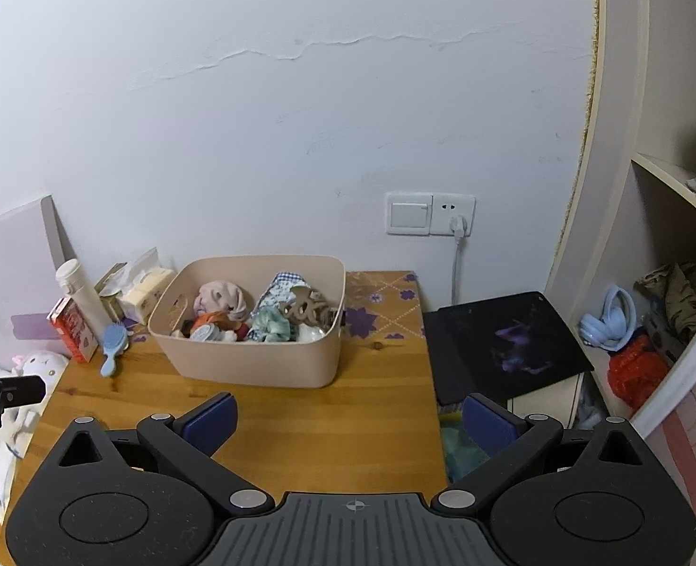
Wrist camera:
Q1. Locate a red bag with one point.
A1. <636, 370>

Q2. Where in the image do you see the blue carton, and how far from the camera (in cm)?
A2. No blue carton in view.

Q3. Give the pixel coordinates of the tissue pack.
A3. <147, 290>

Q4. Relative to the wooden desk at <310, 437>, how far back does the spot at <270, 218> sit in cm?
A4. 22.7 centimeters.

